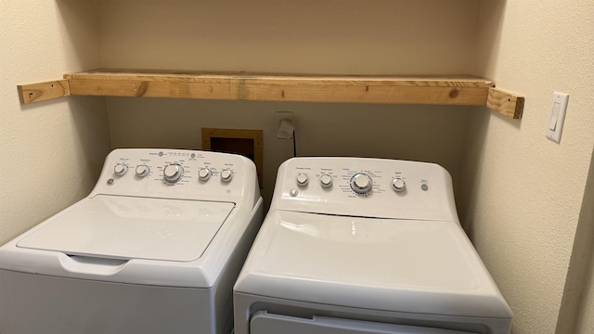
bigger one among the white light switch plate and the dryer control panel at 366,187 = the dryer control panel
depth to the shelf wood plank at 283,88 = 2.0m
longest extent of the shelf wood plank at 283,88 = 1.5m
